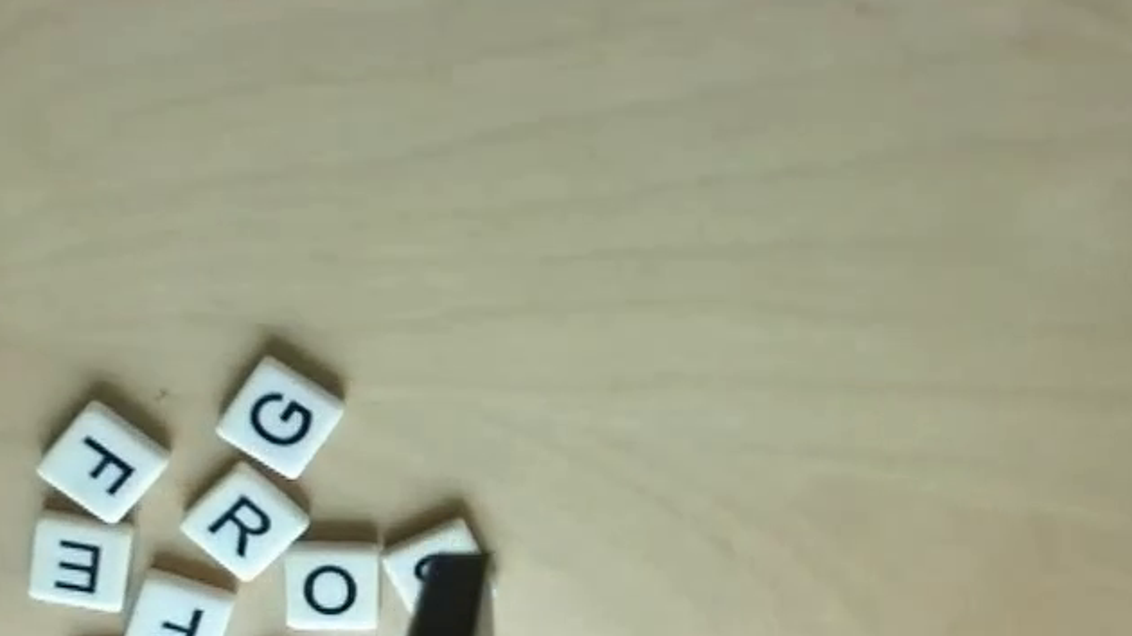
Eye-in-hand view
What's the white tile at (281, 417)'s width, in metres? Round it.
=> 0.02 m
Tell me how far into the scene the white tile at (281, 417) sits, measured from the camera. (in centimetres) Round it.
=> 26 cm
